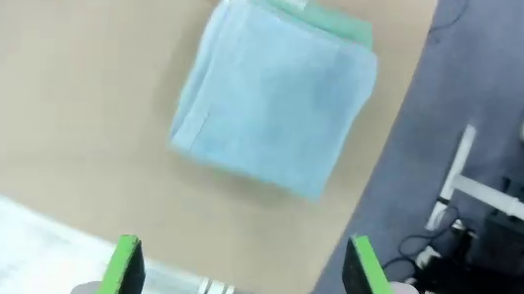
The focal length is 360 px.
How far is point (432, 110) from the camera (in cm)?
136.7
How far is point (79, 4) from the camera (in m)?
0.36
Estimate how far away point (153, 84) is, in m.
0.39
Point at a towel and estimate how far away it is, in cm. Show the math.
Position in the image: (276, 89)
Opposite edges: (196, 61), (346, 135)
Apparent size = √((346 − 196)² + (135 − 61)²) = 167 px
True size ≈ 17.4 cm
Depth = focal length × true size / apparent size = 360 × 17.4 / 167 = 37.5 cm
